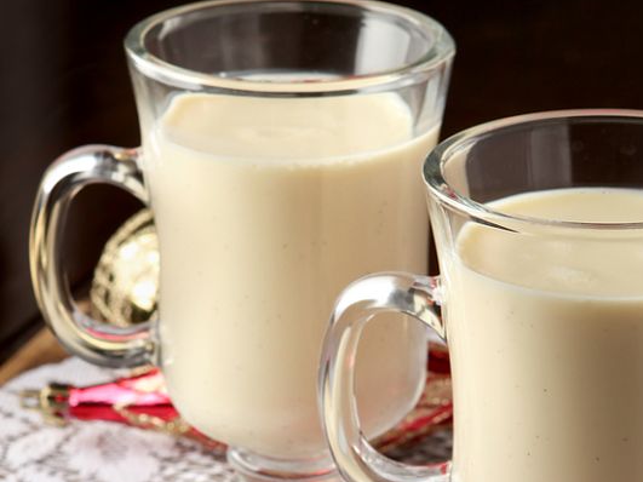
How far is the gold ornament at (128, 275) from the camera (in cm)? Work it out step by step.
Opposite edges: (133, 215), (127, 326)
Actual span ≈ 3.2 cm
Apparent span = √((133 - 127)² + (326 - 215)²) = 111 px
Focal length ≈ 3660 px
Distance = focal length × actual span / apparent span = 3660 × 3.2 / 111 = 105.5 cm
